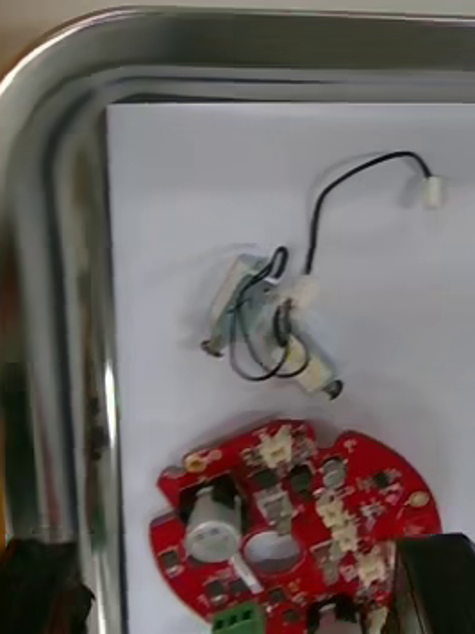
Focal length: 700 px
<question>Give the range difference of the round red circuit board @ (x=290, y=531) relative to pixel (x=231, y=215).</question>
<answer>Approx. 3.8 cm</answer>
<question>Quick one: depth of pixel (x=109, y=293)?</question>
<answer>Approx. 19.4 cm</answer>
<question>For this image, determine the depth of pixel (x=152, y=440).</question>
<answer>Approx. 21.7 cm</answer>
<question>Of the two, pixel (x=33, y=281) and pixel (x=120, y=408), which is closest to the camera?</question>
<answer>Pixel (x=33, y=281)</answer>
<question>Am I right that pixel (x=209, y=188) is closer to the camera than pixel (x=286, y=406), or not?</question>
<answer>Yes</answer>
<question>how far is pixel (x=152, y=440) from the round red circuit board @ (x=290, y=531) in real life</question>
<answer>Approx. 5.2 cm</answer>
